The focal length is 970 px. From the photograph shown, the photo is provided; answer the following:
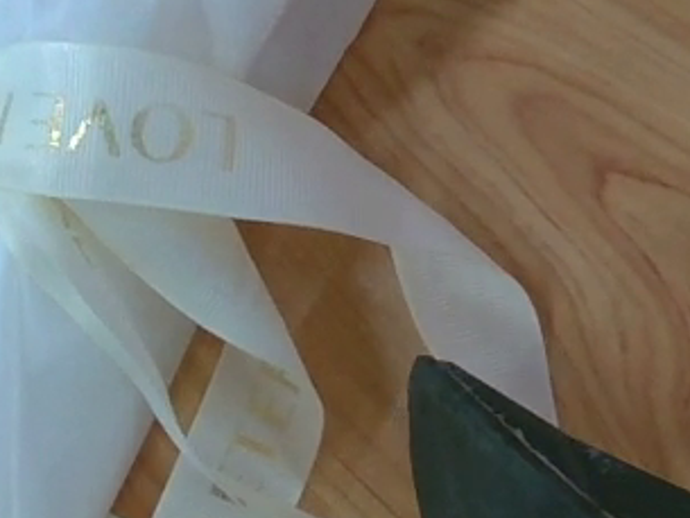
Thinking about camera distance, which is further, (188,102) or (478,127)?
(478,127)

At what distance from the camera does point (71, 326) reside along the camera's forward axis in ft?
0.572

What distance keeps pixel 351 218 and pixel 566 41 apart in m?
0.059

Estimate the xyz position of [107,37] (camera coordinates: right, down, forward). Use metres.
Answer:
(-0.039, -0.036, 0.155)

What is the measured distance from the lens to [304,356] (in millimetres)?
201

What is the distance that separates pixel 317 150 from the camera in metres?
0.162

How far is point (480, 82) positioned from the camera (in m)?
0.197

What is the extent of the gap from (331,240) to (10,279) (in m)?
0.066

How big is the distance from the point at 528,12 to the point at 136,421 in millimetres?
111

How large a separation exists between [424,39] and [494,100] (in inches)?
0.75

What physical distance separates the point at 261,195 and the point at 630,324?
7.5 cm

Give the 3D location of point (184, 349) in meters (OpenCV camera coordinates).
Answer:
(-0.033, 0.018, 0.193)

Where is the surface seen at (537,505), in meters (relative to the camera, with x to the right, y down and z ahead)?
(0.018, 0.024, 0.097)

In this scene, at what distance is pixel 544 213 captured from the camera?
0.192m

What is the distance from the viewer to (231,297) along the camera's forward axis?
0.554ft

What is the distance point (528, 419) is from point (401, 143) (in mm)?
91

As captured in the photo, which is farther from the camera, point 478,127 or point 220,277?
point 478,127

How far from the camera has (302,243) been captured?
203 millimetres

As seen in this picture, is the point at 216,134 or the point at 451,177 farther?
the point at 451,177

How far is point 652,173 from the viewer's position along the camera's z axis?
0.618ft

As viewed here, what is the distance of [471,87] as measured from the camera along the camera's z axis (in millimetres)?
198
